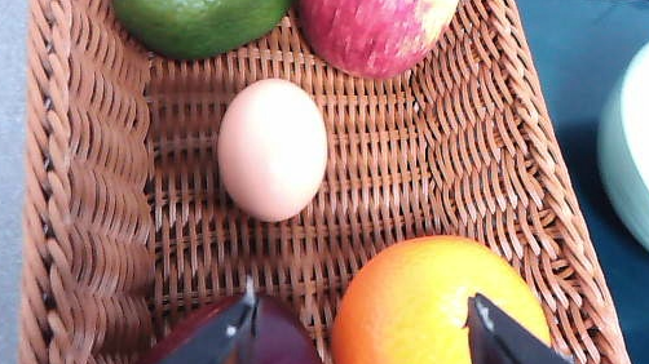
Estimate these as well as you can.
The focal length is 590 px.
camera frame: the location of the basket at pixel [75, 187] relative to the egg at pixel [272, 149], as left/right, up/down, forward/back distances? Left: 5.6 centimeters, then down: 1.4 centimeters, then back: 3.4 centimeters
In terms of width, is the egg larger than 2 centimeters? Reply YES or NO. YES
